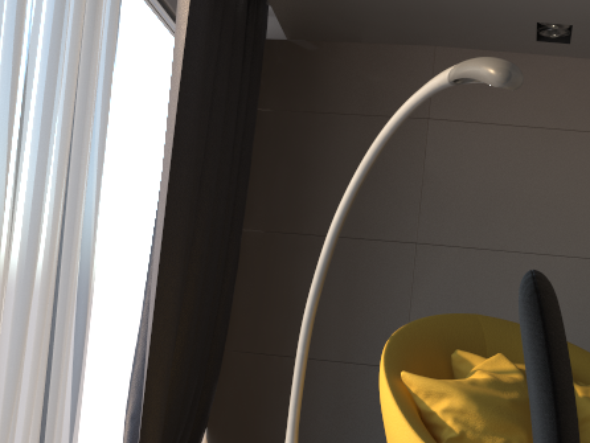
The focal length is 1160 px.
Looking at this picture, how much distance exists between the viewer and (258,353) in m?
6.92

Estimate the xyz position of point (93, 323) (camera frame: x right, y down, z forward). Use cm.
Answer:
(-93, 48, 561)

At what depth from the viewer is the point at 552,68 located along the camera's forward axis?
638 centimetres

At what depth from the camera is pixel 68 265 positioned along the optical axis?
484 centimetres

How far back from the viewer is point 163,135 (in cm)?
670

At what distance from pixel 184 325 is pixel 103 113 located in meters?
1.10

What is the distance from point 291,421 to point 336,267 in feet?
6.70

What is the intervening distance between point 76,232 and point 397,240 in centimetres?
215

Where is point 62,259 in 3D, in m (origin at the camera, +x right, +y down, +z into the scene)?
(-0.91, 0.16, 4.83)

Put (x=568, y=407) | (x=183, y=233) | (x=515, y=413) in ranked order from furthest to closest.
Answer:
(x=183, y=233) → (x=515, y=413) → (x=568, y=407)

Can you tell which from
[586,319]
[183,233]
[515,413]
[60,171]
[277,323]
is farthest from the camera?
[277,323]

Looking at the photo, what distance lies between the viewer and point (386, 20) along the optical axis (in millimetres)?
6139

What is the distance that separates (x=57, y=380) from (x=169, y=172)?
962 mm

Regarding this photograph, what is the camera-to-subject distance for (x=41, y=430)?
476 cm

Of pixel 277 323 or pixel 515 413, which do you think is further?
pixel 277 323

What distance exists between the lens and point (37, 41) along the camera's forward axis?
4332 mm

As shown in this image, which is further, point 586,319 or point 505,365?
point 586,319

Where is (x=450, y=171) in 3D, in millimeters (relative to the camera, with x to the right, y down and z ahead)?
(858, -281, 6429)

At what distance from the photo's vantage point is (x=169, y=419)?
5595 millimetres

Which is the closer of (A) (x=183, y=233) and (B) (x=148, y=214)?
(A) (x=183, y=233)

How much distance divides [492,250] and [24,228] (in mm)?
2842

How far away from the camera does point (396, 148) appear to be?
653cm

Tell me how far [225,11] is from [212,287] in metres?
1.36
